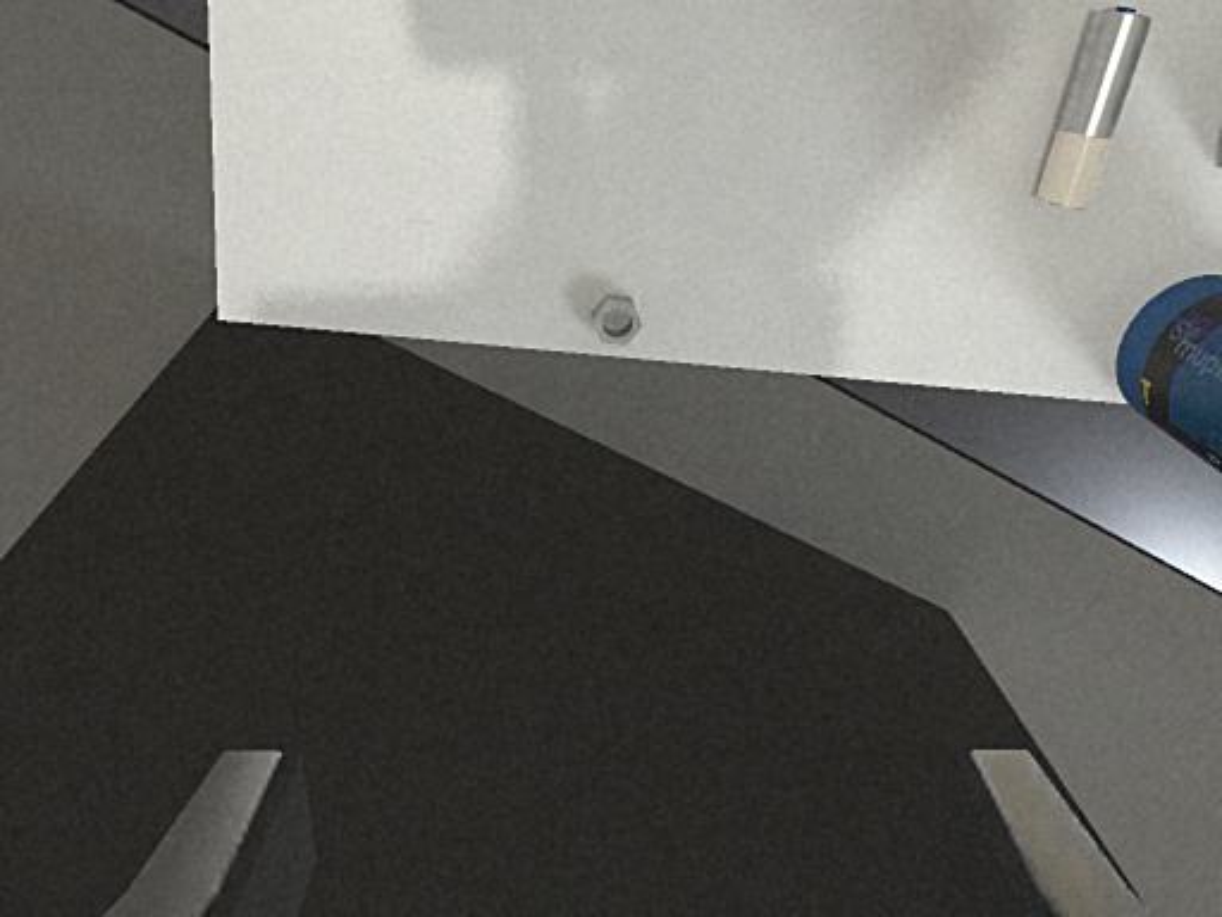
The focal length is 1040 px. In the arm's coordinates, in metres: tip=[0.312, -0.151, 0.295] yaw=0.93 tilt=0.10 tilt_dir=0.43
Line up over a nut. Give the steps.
Nut: at (626, 330)
Going straight down, the gripper lands at: (553, 263)
Error right in the picture ≈ 0.021 m
Error up in the picture ≈ -0.019 m
Picture right, in the arm's axes = (cos(yaw), sin(yaw)) = (cos(0.93), sin(0.93)) = (0.598, 0.802)
Picture up, in the arm's axes = (-sin(yaw), cos(yaw)) = (-0.802, 0.598)
Move = error right × picture right + error up × picture up = 0.021 × (0.598, 0.802) + (-0.019) × (-0.802, 0.598) = (0.028, 0.005) m
Goal = tip + move = (0.312, -0.151) + (0.028, 0.005) = (0.340, -0.146) m
Length of the move = √(0.028² + 0.005²) = 0.028 m
Lined up before the move (within 0.02 m)? 0.028 ≥ 0.02, so no
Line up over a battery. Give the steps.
Battery: at (1094, 106)
Going straight down, the gripper lands at: (553, 263)
Error right in the picture ≈ 0.144 m
Error up in the picture ≈ 0.043 m
Picture right, in the arm's axes = (cos(yaw), sin(yaw)) = (cos(0.93), sin(0.93)) = (0.598, 0.802)
Picture up, in the arm's axes = (-sin(yaw), cos(yaw)) = (-0.802, 0.598)
Move = error right × picture right + error up × picture up = 0.144 × (0.598, 0.802) + 0.043 × (-0.802, 0.598) = (0.052, 0.141) m
Goal = tip + move = (0.312, -0.151) + (0.052, 0.141) = (0.364, -0.010) m
Length of the move = √(0.052² + 0.141²) = 0.150 m
Lined up before the move (within 0.02 m)? 0.150 ≥ 0.02, so no
